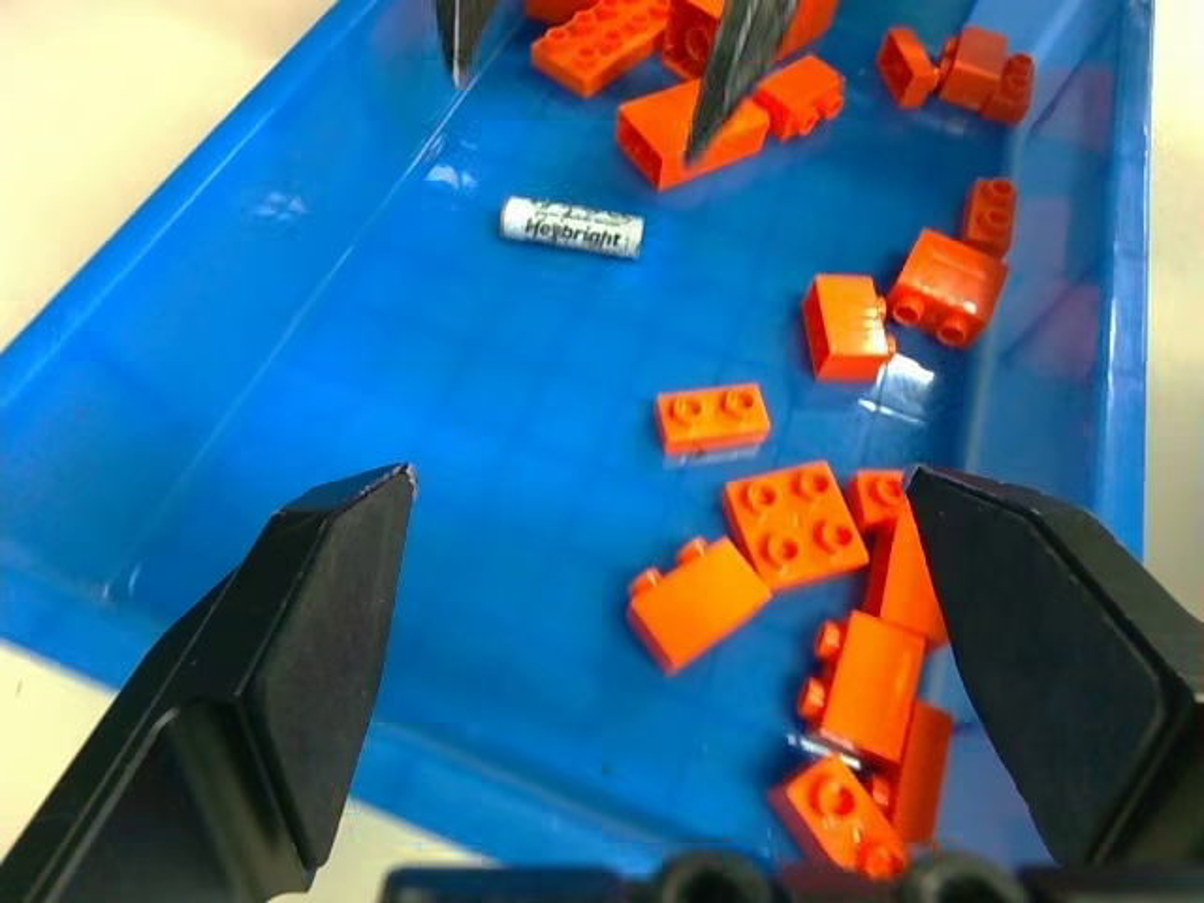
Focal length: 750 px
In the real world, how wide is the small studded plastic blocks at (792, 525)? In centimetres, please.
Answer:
2.8 cm
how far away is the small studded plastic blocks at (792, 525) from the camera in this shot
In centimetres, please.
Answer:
18.0 cm
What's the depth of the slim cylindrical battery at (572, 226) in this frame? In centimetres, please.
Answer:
22.4 cm
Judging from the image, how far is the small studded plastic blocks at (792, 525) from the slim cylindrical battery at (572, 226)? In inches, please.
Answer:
4.4 in
